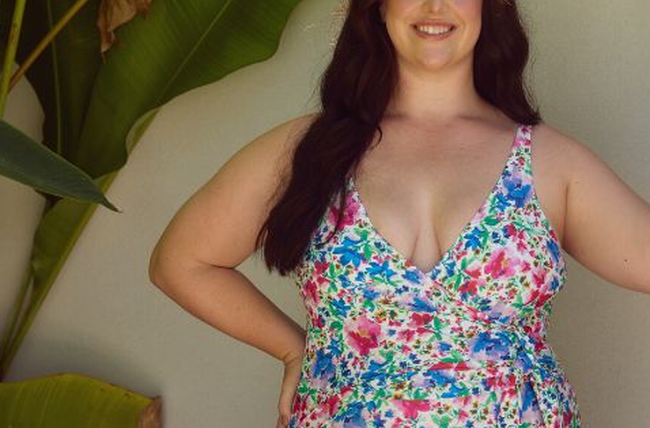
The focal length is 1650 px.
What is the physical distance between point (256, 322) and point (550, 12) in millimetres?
1045

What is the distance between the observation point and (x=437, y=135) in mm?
3097

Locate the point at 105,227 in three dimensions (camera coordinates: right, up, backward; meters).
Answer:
(-0.57, -0.04, -4.30)

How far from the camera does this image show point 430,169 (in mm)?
3027

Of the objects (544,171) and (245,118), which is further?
(245,118)

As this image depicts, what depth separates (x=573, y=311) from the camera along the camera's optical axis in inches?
148

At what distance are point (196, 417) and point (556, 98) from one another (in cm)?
124

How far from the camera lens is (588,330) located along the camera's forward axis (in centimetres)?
374

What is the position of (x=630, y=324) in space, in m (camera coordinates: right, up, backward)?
(0.69, -0.25, -3.70)

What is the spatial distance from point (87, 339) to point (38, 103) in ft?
2.05

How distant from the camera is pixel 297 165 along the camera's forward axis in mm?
3072

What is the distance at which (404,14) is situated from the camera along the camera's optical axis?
3080 mm

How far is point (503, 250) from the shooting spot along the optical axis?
2921 mm

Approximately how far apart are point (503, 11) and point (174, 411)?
1.55 metres

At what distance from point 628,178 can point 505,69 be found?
0.60m

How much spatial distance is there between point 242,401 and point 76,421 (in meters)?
0.44

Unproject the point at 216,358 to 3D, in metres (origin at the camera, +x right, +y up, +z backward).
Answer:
(-0.27, -0.36, -4.18)

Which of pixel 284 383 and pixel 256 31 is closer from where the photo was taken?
pixel 284 383

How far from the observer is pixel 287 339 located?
3347mm

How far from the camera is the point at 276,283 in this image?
4056 mm
